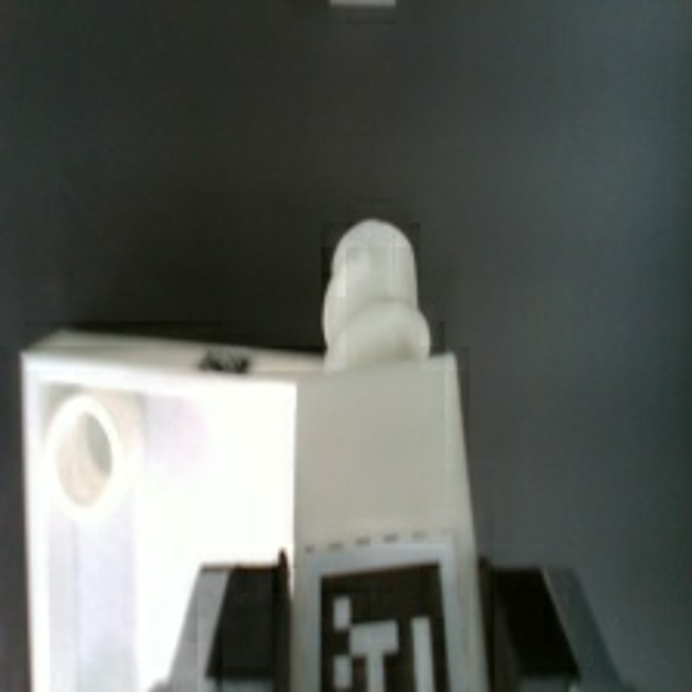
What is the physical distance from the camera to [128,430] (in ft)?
0.751

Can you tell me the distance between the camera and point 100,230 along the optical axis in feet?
0.729

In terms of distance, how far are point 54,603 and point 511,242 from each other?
239mm

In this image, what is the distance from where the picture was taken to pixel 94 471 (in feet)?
0.749

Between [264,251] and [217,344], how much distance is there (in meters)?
0.033

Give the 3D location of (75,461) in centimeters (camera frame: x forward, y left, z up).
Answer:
(22.5, 12.6, -3.1)

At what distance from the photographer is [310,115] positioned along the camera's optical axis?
0.217 metres

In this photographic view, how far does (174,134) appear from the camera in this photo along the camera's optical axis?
0.714 feet

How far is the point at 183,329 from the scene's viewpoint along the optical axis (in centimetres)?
22.8

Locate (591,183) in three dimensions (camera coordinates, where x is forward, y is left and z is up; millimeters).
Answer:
(222, -109, 40)

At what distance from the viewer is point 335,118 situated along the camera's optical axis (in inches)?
8.57

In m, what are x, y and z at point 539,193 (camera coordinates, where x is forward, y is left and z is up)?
(0.223, -0.085, 0.038)

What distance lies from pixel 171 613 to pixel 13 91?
15.3 centimetres

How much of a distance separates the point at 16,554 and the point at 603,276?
29.2 cm

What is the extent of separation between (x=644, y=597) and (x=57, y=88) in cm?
31.0

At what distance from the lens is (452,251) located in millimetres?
225

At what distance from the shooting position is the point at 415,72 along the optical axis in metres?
0.216

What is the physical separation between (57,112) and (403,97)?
153 mm
